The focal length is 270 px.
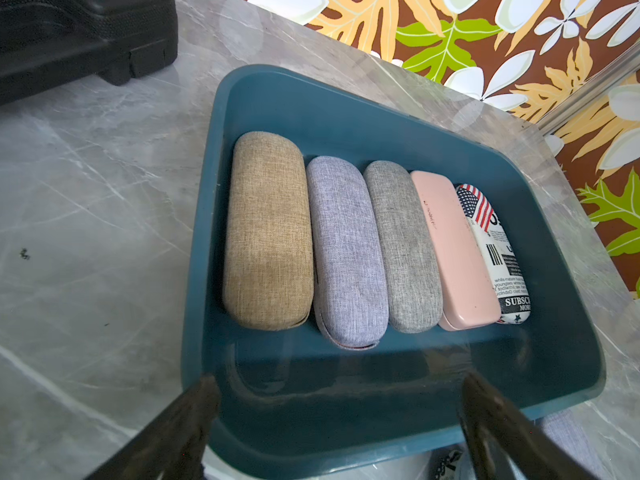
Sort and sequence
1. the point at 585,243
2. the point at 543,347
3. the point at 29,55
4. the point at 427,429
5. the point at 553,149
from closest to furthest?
the point at 427,429 < the point at 29,55 < the point at 543,347 < the point at 585,243 < the point at 553,149

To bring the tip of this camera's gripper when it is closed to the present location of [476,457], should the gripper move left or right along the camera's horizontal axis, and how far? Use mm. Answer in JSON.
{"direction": "right", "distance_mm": 43}

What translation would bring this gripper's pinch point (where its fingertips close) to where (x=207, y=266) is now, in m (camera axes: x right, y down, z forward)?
(-0.060, -0.038, 0.038)

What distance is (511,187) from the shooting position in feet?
1.046

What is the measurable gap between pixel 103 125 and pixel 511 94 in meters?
0.725

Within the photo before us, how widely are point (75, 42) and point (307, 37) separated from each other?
281 mm

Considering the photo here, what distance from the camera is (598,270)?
0.449 m

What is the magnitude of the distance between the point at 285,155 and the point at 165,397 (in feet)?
0.585

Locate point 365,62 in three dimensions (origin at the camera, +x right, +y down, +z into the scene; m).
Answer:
(0.072, -0.261, 0.415)

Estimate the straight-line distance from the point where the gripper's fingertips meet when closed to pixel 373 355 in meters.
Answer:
0.138

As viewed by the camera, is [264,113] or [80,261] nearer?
[80,261]

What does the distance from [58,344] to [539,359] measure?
15.56 inches

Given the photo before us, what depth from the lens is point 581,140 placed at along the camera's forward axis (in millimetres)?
590

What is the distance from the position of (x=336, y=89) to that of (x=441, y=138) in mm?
129

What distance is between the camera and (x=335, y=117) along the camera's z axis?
0.249 metres

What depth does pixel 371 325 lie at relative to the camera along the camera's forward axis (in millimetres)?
192

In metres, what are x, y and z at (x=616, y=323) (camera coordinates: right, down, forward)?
(0.477, 0.126, 0.401)

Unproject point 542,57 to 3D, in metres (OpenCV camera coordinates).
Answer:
(0.442, -0.339, 0.500)

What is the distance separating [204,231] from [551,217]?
22.66 inches

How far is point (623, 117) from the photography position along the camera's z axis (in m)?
0.524

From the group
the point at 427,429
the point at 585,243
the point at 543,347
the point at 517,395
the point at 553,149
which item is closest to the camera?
the point at 427,429

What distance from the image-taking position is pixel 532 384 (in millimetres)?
237

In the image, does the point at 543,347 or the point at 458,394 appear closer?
the point at 458,394

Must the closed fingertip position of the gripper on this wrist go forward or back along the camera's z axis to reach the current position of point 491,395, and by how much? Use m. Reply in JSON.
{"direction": "back", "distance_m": 0.019}

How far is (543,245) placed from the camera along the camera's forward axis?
11.28 inches

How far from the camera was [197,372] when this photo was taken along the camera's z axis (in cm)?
11.5

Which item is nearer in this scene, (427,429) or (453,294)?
(427,429)
